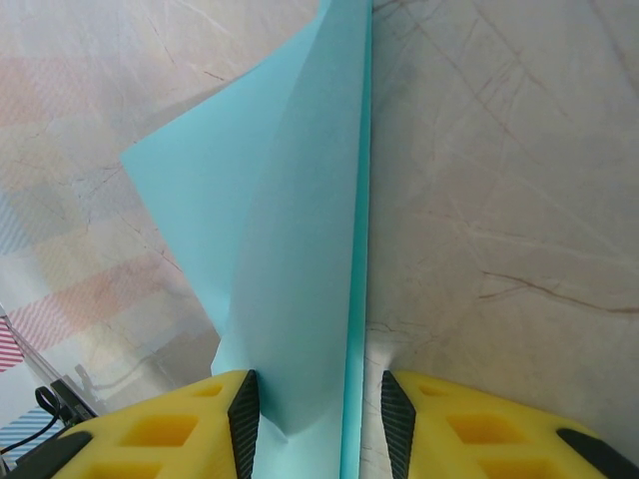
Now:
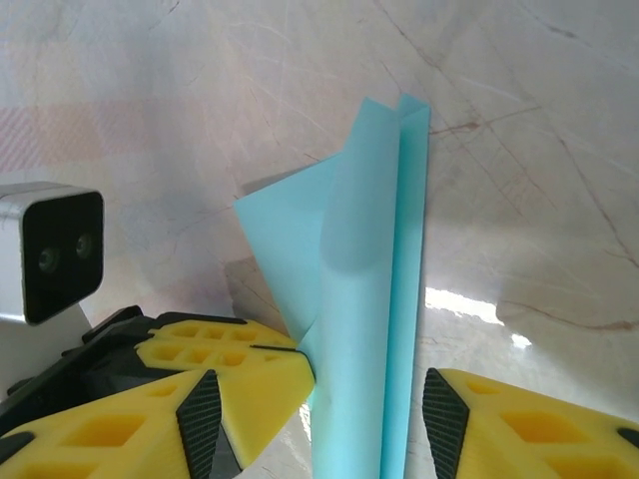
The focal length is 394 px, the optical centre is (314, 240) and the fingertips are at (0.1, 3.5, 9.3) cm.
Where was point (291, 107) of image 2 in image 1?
[180, 1]
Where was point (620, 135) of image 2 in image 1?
out of view
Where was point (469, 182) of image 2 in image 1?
[429, 87]
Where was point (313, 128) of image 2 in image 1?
[210, 29]
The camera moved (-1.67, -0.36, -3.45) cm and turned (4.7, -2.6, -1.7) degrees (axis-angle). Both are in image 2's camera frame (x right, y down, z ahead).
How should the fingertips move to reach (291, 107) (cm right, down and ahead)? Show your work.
Match in image 1: (180, 1)
Lens distortion: small
Without the rotation = (180, 1) rotated by (-4.7, 2.6, 1.7) degrees = (211, 43)
Parallax in x = 211 - 291 = -80 px
Pixels from centre = 211 - 314 = -103 px
Depth = (focal length · move right - pixels from centre · move ahead) / parallax = (394 · (-1.67) - (-103) · (-3.45)) / (-80) = (-657.98 - 355.35) / (-80) = -1013.33 / (-80) = 12.7 cm
Right of the camera = (x - centre x) · depth / focal length = (291 - 314) · 12.7 / 394 = -0.7 cm
Down from the camera = (y - centre y) · depth / focal length = (107 - 240) · 12.7 / 394 = -4.3 cm
From the fingertips = (right, down, depth) - fingertips = (-0.7, -4.3, 12.7) - (0.1, 3.5, 9.3) = (-0.8, -7.8, 3.4) cm
Between the fingers? no
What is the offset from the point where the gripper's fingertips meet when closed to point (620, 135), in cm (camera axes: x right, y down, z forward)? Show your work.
Match in image 1: out of view, so can't triangulate
Depth by eye ≈ 7.3 cm
Right of the camera = (x - centre x) · depth / focal length = (620 - 314) · 7.3 / 394 = 5.7 cm
Down from the camera = (y - centre y) · depth / focal length = (135 - 240) · 7.3 / 394 = -1.9 cm
From the fingertips = (right, down, depth) - fingertips = (5.7, -1.9, 7.3) - (0.1, 3.5, 9.3) = (5.6, -5.4, -2.0) cm
Between the fingers? no
